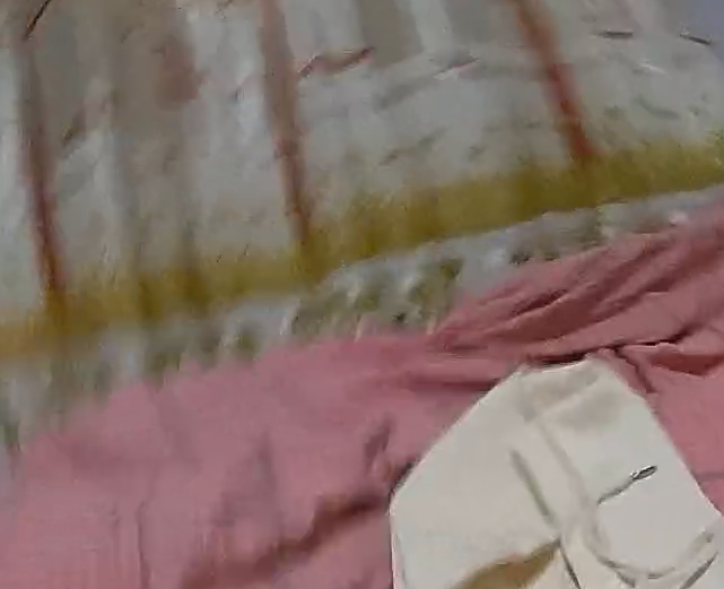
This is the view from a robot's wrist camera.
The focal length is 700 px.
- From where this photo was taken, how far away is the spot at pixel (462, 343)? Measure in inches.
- 29.0 inches
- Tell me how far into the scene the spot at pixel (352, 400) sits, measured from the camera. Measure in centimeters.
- 63.2 centimeters
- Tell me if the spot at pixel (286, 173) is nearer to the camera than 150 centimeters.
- Yep
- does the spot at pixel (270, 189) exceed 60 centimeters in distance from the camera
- Yep
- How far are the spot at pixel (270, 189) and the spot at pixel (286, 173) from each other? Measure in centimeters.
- 3.7 centimeters
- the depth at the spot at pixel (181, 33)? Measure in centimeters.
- 119.4 centimeters
